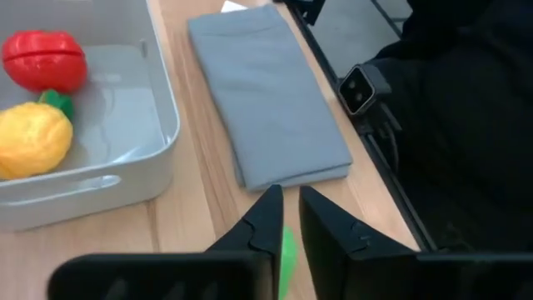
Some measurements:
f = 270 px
Sideways direction for the round red produce located at <42, 61> to reach alignment with the gripper, in image terms: right.
Of the light grey-blue tupperware located at <100, 187> and the flat grey lid located at <266, 99>, the object with the larger distance to the gripper's fingertips is the flat grey lid.
The vertical direction in the image that takes the gripper away from the round red produce located at <42, 61> is down.
